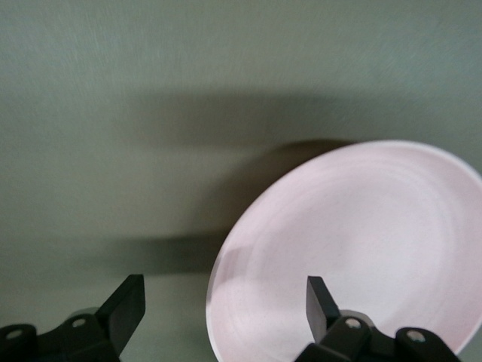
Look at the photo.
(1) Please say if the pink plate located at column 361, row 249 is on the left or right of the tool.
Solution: right
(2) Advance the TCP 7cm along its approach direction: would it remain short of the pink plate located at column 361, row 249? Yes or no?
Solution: no
